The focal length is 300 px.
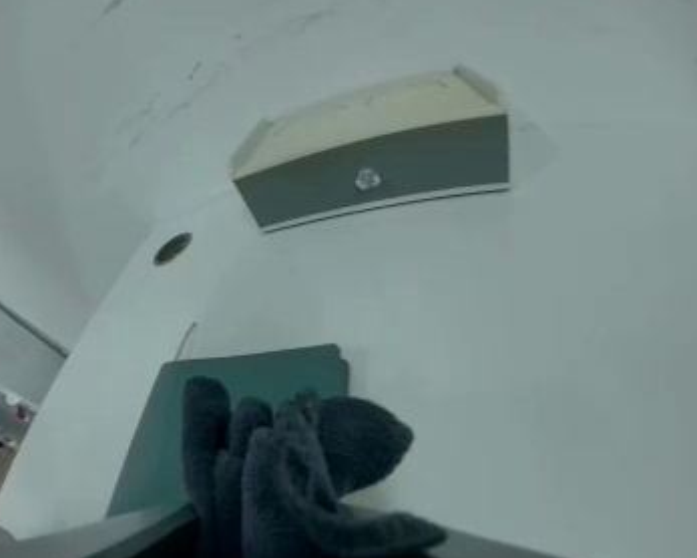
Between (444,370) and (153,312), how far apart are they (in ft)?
0.92

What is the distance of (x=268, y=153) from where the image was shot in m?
0.28

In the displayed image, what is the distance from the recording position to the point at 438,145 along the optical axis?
23.9 cm

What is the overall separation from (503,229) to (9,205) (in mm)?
843

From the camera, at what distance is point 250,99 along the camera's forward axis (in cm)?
33.9

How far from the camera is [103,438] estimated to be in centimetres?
16.9

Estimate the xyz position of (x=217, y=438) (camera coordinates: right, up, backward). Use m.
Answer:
(-0.041, -0.051, -0.083)

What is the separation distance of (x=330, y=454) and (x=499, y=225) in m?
0.21

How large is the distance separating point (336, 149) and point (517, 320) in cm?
17.7

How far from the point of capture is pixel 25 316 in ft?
2.37

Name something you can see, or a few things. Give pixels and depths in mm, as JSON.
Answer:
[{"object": "cloth", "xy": [288, 498], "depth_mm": 64}, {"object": "notebook", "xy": [248, 388], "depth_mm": 160}]

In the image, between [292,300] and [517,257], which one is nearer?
[517,257]

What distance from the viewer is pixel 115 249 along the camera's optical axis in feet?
1.66

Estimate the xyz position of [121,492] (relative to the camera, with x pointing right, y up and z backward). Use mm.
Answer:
(-136, -129, -120)

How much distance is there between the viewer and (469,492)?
108 mm

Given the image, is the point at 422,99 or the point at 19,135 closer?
the point at 422,99

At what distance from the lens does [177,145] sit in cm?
37.3

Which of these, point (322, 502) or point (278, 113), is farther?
point (278, 113)
